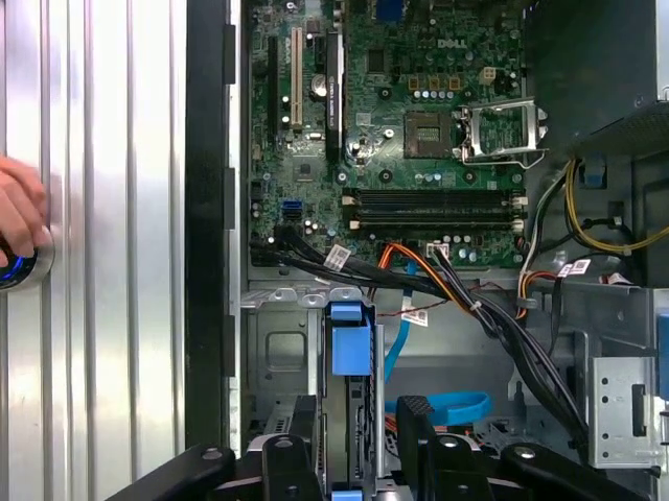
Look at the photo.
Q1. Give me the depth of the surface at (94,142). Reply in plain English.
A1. Relative to the camera, the surface at (94,142) sits at a depth of 38.1 centimeters.

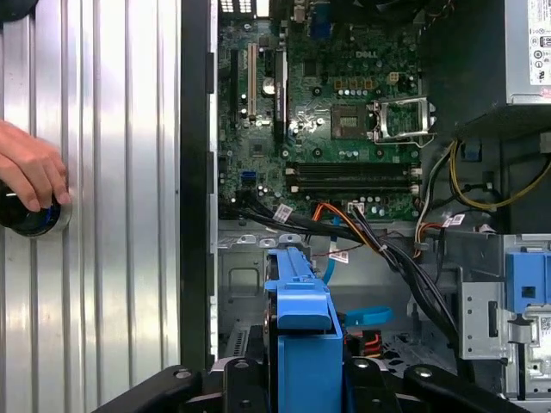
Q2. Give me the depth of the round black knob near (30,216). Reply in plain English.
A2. Relative to the camera, the round black knob near (30,216) sits at a depth of 37.5 centimeters.

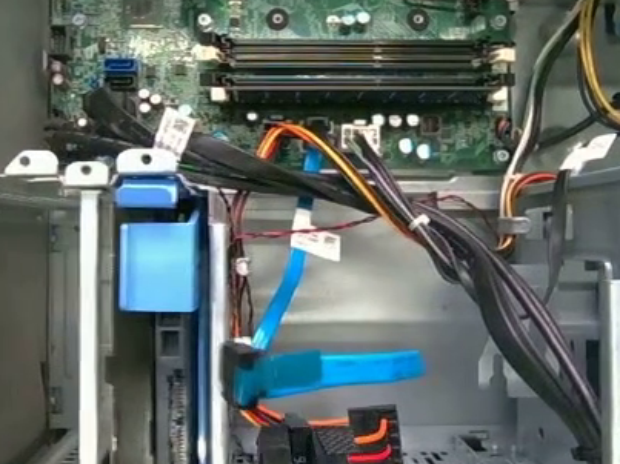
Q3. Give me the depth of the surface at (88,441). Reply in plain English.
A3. Relative to the camera, the surface at (88,441) sits at a depth of 17.7 centimeters.

